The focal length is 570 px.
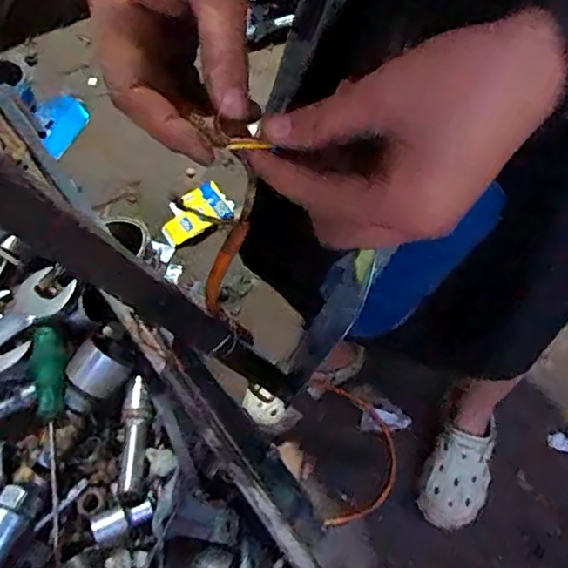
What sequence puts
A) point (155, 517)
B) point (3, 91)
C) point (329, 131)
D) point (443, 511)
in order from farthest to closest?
point (443, 511), point (3, 91), point (155, 517), point (329, 131)

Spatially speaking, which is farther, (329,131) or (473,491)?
(473,491)

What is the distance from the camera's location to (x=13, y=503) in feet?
1.167

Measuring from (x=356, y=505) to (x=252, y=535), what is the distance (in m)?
0.741

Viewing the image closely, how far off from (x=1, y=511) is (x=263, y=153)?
0.884ft

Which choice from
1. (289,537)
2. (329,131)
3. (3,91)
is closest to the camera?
(329,131)

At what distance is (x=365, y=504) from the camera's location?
3.462 ft

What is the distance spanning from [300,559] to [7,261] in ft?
1.070

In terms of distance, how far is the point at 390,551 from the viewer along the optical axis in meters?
1.021

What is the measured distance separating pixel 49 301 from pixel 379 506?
32.44 inches

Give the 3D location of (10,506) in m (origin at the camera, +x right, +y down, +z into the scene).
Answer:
(-0.161, 0.130, 0.355)

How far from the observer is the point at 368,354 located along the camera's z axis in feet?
3.713

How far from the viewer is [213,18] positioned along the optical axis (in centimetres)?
23.9

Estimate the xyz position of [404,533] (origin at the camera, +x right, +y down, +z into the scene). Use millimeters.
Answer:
(218, 441, 1040)

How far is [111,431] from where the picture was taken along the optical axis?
15.89 inches

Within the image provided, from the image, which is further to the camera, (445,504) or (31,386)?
(445,504)

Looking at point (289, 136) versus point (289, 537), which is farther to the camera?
point (289, 537)

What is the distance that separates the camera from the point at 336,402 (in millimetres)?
1110

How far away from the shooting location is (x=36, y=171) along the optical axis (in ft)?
1.612

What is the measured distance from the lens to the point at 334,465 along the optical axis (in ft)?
3.504

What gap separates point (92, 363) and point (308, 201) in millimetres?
233

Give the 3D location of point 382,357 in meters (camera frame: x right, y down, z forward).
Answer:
(0.198, 0.143, 1.130)

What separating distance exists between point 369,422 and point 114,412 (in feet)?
2.495
